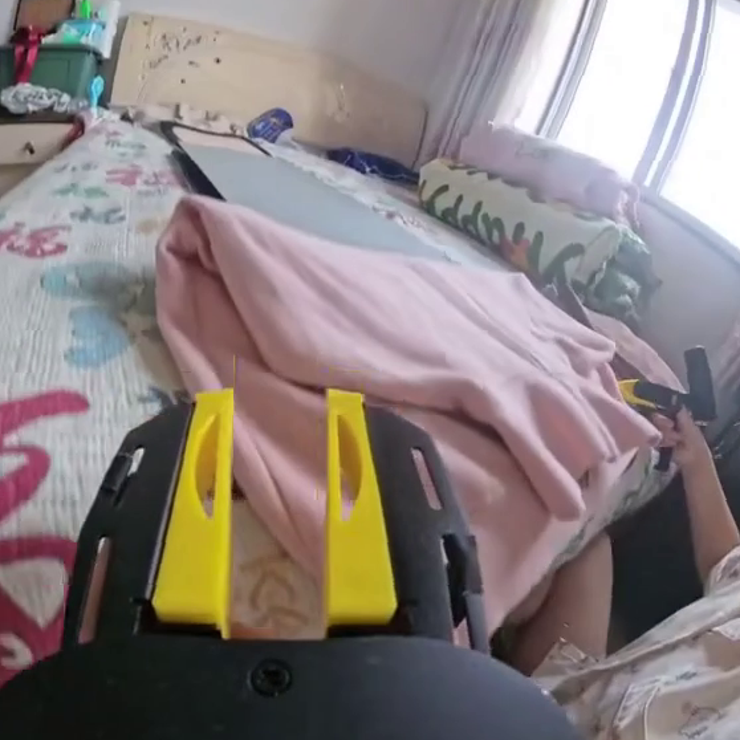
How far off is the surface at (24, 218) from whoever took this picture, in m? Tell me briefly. Looking through the camera, the surface at (24, 218) is about 0.336 m away.
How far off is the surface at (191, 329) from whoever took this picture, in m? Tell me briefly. Looking through the camera, the surface at (191, 329) is about 0.278 m away.
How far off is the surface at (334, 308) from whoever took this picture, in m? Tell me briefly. Looking through the camera, the surface at (334, 308) is about 0.301 m away.
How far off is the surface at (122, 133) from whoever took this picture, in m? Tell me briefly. Looking through the camera, the surface at (122, 133) is about 1.060 m away.
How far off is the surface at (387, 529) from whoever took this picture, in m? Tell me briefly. Looking through the camera, the surface at (387, 529) is about 0.077 m away.
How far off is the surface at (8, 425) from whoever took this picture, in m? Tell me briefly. Looking through the camera, the surface at (8, 425) is about 0.139 m away.
